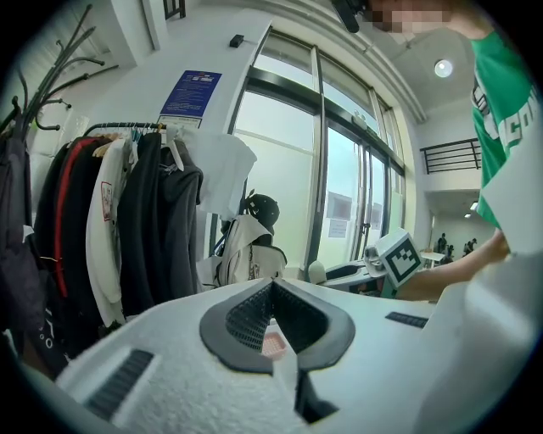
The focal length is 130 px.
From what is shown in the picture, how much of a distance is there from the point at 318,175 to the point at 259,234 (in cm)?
96.9

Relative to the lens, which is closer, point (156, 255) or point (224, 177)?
point (156, 255)

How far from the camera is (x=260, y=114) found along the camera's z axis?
1120 mm

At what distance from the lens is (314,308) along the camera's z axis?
6.0 cm

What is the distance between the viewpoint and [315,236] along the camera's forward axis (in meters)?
1.26

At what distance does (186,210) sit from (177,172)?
0.506ft

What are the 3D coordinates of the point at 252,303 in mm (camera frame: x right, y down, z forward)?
(-12, 58, 72)

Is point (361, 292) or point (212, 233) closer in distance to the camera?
point (361, 292)

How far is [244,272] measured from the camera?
476 mm

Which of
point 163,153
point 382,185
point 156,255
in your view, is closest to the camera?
point 156,255

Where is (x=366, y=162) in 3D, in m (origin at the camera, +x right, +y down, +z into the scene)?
(1.417, -0.783, 1.565)

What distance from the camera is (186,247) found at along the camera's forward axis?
40.2 cm

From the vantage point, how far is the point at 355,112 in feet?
4.53

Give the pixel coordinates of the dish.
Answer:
(274,343)

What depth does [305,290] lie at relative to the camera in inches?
3.15

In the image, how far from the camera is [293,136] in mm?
1241

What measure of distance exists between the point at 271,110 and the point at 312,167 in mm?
769

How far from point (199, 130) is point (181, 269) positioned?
2.064 feet
